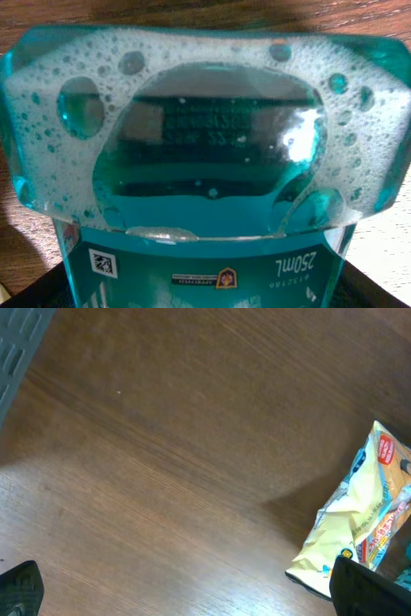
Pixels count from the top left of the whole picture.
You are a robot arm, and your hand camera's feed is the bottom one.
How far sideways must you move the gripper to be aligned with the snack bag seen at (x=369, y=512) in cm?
right: 19.8 centimetres

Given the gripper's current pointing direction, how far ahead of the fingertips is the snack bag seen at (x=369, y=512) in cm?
19.7 centimetres

